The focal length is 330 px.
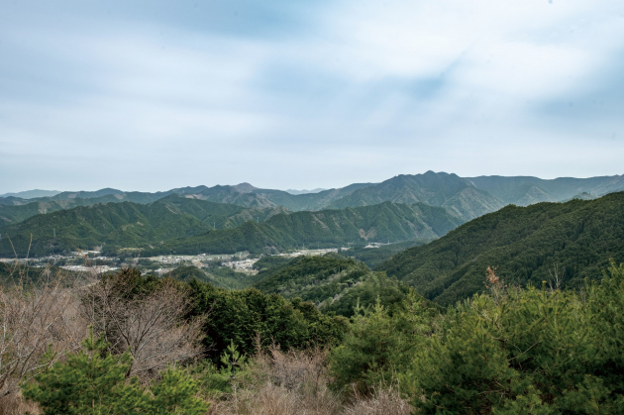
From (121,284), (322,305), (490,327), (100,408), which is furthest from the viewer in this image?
(322,305)

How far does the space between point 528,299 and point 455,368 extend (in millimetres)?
2345

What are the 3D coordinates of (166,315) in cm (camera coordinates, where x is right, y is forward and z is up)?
(-905, 2052, -674)

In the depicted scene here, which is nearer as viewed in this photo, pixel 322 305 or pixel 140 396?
pixel 140 396

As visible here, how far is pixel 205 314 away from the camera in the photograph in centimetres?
2878

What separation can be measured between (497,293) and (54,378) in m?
10.1

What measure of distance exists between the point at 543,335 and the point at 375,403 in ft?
12.9

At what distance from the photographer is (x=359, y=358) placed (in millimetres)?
13211

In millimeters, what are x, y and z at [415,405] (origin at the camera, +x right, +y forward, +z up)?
(2111, 6707, -4040)

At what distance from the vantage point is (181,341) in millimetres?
20281

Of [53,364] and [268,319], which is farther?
[268,319]

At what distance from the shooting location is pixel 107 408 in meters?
5.17

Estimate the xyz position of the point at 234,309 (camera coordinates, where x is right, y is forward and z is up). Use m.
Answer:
(-7.10, 30.03, -9.32)

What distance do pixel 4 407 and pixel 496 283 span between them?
40.7 ft

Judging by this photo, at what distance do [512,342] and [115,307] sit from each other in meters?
19.7

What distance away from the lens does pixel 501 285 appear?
13.3 meters

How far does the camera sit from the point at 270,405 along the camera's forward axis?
7.12 meters

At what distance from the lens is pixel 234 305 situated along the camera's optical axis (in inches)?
1196

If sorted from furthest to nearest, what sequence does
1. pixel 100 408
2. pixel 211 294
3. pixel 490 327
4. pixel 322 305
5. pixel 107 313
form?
1. pixel 322 305
2. pixel 211 294
3. pixel 107 313
4. pixel 490 327
5. pixel 100 408

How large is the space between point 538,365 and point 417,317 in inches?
484

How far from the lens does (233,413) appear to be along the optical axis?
7.57m

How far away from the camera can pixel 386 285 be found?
65.4m

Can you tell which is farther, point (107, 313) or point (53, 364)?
point (107, 313)
